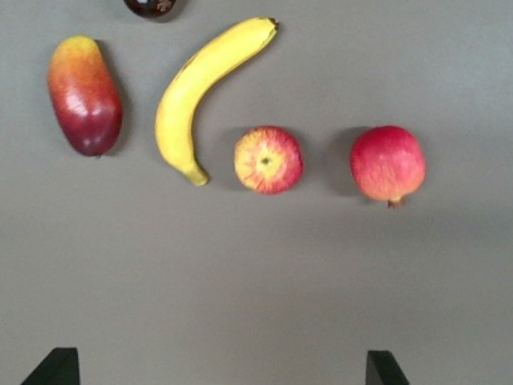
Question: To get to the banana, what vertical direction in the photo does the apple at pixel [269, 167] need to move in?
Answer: up

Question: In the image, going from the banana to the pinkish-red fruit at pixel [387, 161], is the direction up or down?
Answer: down

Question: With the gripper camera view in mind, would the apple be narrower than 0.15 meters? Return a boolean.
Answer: true

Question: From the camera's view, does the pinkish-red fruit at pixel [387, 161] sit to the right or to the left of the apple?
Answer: right

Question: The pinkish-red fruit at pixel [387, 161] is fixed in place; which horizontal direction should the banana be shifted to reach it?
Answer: right

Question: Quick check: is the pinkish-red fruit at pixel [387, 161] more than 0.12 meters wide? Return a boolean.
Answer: false

